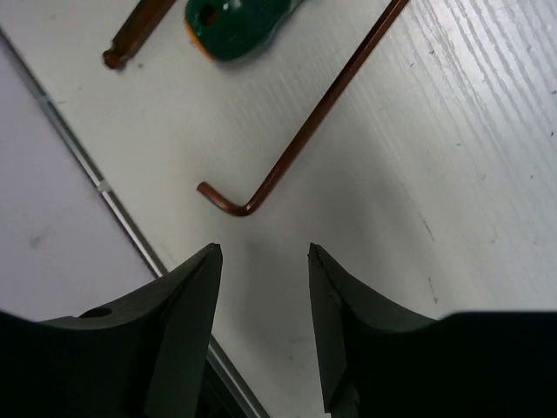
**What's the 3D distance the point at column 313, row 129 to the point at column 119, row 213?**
13.8 cm

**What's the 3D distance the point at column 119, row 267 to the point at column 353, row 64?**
19.6 cm

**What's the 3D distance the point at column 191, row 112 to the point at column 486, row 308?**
18.6 cm

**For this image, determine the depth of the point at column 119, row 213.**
22.0 cm

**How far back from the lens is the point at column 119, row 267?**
23.5 cm

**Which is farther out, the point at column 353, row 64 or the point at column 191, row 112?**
the point at column 191, row 112

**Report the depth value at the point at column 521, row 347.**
3.2 cm

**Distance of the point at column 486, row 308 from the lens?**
17.3 cm

